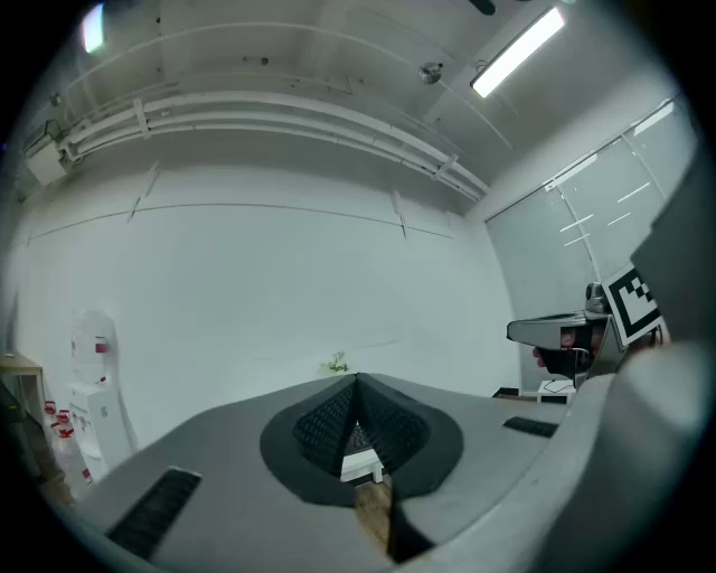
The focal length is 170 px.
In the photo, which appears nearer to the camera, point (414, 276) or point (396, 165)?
point (414, 276)

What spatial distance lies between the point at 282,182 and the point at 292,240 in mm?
647

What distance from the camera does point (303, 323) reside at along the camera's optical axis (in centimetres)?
106.2

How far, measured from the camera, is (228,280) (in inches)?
37.36

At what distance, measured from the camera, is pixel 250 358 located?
868 mm

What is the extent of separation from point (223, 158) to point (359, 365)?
228.7cm

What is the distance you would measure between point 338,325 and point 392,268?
2.325 ft

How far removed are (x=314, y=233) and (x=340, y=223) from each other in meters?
0.27

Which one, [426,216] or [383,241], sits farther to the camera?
[426,216]

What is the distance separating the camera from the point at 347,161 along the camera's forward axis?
178.7 centimetres

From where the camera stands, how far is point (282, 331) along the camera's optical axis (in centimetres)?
99.4

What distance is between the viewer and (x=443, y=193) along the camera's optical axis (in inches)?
98.94

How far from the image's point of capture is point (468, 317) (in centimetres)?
172.9

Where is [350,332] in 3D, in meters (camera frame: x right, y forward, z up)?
(-0.054, 1.165, -0.330)

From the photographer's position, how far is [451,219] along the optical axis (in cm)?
227.1

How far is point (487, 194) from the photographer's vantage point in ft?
6.68

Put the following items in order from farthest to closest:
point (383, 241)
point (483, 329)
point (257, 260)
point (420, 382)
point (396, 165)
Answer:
point (396, 165) > point (483, 329) > point (383, 241) > point (420, 382) > point (257, 260)

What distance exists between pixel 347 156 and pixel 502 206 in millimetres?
2258

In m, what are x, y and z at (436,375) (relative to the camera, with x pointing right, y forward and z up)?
(0.701, 1.328, -0.799)

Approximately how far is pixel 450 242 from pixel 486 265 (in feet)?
2.30

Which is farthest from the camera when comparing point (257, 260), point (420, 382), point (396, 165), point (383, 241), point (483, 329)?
point (396, 165)

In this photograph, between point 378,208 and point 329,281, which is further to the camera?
point 378,208

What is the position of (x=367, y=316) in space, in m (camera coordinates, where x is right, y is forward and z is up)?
(0.069, 1.253, -0.225)
